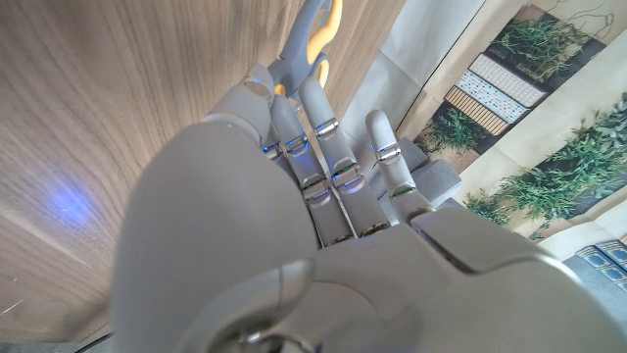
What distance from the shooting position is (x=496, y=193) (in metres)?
0.485

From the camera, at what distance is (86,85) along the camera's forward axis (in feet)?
0.526

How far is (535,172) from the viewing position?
0.428m

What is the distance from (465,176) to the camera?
1.679 ft

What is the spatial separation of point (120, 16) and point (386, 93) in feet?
1.834

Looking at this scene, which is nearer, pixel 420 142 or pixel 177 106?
pixel 177 106

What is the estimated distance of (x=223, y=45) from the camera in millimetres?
219

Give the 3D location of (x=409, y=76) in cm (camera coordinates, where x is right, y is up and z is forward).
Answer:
(23.4, 23.1, 51.5)

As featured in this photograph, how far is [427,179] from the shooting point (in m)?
0.577

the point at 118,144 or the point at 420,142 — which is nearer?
the point at 118,144

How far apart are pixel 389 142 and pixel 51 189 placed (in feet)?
0.937

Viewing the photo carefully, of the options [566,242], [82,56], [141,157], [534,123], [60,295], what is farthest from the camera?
[566,242]

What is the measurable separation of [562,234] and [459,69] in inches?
14.87

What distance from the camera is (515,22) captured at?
37.8 cm

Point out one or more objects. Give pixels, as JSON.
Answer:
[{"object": "scissors", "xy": [307, 26]}]

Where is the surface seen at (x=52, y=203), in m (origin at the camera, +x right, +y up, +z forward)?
(-0.237, -0.017, 0.201)

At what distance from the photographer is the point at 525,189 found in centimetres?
45.0

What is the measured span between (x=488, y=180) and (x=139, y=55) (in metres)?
0.623
